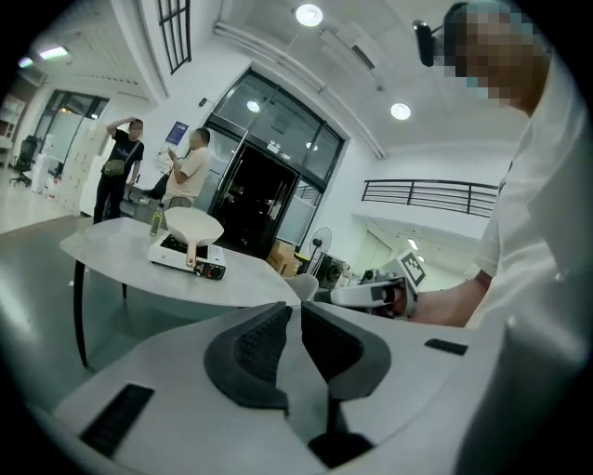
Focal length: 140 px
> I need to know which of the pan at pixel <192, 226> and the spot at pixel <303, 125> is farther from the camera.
The spot at pixel <303, 125> sits farther back.
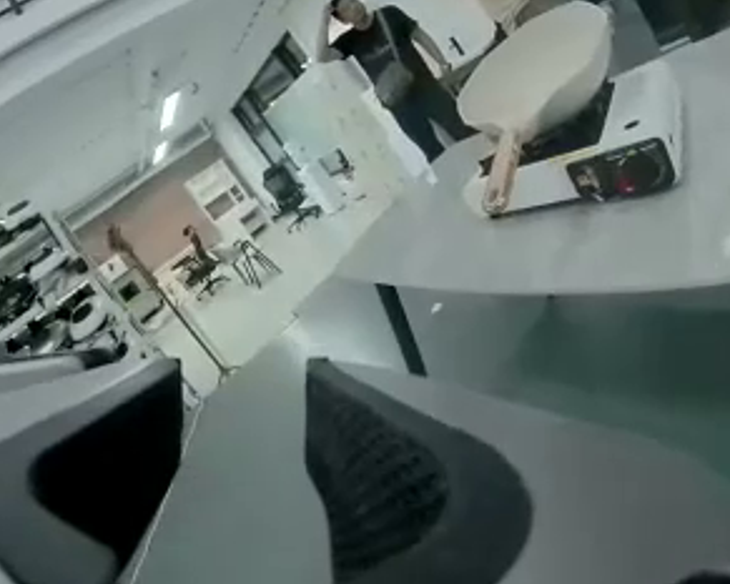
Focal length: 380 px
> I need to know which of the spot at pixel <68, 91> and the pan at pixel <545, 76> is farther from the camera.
The spot at pixel <68, 91> sits farther back.
